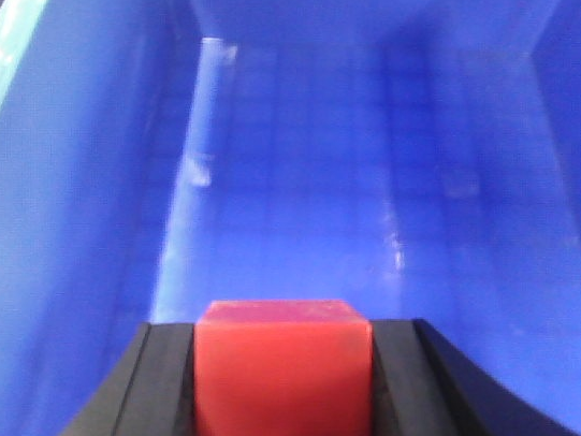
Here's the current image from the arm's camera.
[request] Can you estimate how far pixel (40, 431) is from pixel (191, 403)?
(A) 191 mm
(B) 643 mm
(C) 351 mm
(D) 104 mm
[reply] (A) 191 mm
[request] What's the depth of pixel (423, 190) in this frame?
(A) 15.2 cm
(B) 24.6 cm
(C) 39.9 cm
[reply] (C) 39.9 cm
